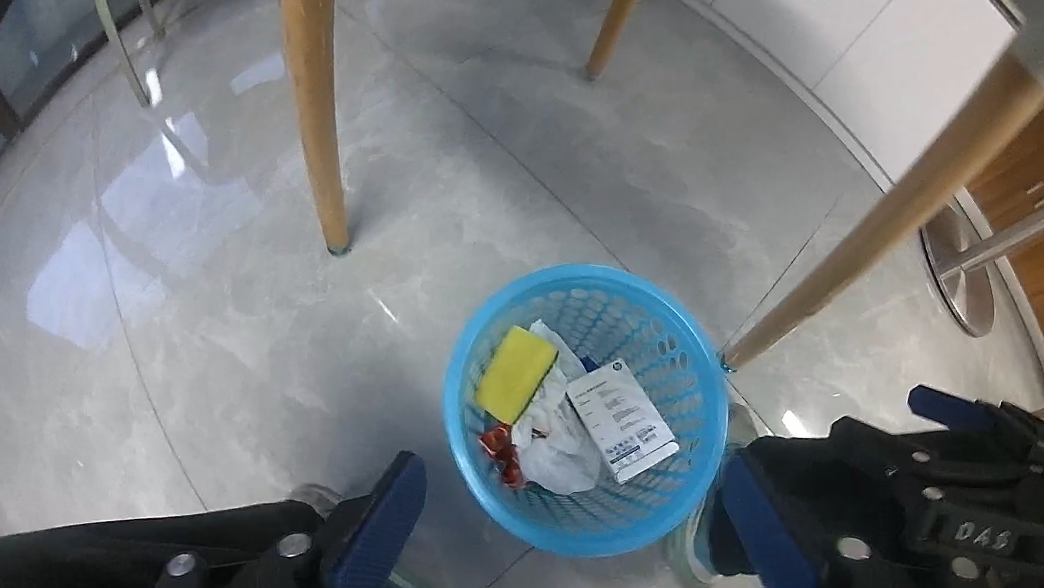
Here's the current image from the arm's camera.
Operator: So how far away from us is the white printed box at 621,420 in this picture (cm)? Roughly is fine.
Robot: 42cm.
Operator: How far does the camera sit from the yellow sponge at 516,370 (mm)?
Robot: 394mm.
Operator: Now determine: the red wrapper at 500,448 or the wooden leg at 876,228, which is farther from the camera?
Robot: The red wrapper.
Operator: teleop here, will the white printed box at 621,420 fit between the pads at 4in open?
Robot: Yes.
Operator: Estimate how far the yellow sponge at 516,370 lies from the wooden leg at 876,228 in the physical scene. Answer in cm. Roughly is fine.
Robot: 35cm.
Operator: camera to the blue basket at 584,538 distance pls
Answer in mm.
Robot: 329mm.
